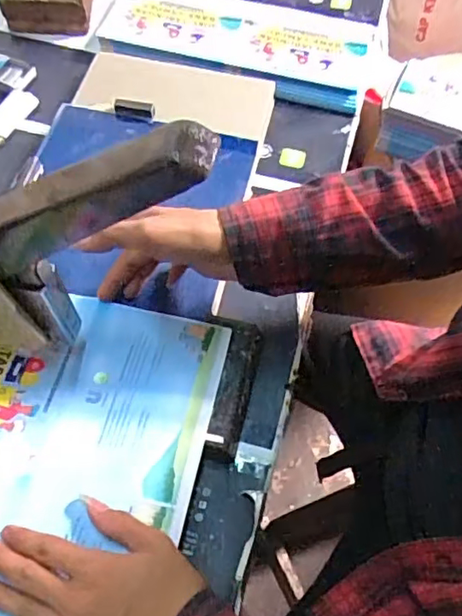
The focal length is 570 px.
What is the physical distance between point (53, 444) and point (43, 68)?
1.483 ft

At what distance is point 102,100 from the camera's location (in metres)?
0.620

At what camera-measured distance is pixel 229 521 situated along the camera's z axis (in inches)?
16.74

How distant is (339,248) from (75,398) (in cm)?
23.3

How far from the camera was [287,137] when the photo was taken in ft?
2.079

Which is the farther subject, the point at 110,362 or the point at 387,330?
the point at 387,330

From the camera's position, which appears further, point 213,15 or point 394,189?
point 213,15

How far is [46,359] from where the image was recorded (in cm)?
46.3

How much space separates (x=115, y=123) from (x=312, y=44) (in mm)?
261

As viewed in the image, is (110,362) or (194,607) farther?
(110,362)

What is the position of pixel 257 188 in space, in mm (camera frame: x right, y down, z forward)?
(28, -122, 597)

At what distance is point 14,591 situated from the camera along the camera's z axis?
1.190 feet

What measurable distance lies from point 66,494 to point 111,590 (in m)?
0.093

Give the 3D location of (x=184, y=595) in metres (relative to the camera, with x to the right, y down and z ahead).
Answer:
(-0.028, 0.180, 0.347)

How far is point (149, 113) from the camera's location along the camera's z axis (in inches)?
23.68

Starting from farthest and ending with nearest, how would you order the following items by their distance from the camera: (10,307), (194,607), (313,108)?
(313,108) → (10,307) → (194,607)

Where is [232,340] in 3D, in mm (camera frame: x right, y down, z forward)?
(2, 29, 478)

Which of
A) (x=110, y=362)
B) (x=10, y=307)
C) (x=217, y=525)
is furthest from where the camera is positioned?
(x=110, y=362)

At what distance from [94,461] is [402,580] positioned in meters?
0.260

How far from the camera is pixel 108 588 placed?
1.114 ft

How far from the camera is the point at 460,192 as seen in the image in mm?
393

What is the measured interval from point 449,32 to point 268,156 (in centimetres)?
121.2

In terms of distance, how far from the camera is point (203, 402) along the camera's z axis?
0.449 m
